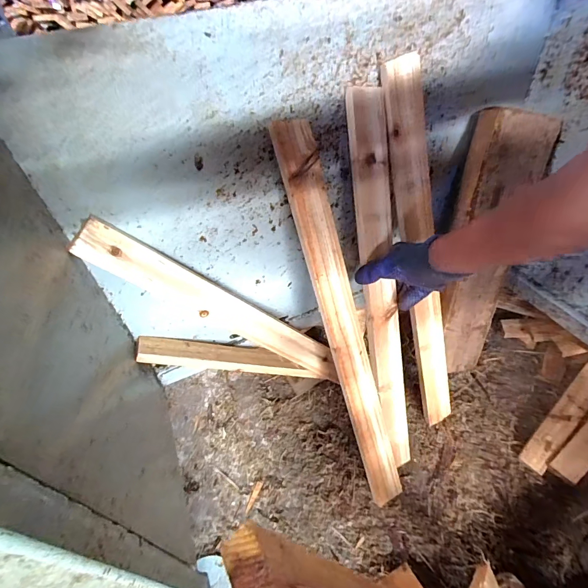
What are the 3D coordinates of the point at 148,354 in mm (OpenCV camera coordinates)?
(-225, 94, 535)

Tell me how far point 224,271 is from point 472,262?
35.6cm

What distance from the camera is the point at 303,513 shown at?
0.605m

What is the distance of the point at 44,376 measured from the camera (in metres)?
0.266

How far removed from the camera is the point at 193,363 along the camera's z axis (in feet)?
1.848

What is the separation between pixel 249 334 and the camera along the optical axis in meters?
0.563

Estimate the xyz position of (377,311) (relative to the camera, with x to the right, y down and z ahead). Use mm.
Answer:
(131, 28, 542)

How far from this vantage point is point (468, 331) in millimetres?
692

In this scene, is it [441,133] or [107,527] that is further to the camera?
[441,133]

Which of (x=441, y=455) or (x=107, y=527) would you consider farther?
(x=441, y=455)

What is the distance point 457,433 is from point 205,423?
0.506 m

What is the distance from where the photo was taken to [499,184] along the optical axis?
0.565 metres

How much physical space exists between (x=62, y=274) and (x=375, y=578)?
0.606m

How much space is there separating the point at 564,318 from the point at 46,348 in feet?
2.677

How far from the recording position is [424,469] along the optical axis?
0.634m

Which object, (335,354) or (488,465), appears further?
(488,465)

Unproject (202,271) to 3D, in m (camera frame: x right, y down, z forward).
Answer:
(-0.142, -0.034, 0.537)

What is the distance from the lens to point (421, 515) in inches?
23.04

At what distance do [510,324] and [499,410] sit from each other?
0.691 ft

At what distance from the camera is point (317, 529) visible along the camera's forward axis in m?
0.589

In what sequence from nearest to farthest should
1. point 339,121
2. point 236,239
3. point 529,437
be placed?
point 339,121
point 236,239
point 529,437

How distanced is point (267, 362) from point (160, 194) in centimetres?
34.4

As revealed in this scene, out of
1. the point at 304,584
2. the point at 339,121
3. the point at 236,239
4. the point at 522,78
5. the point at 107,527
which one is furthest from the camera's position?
the point at 522,78
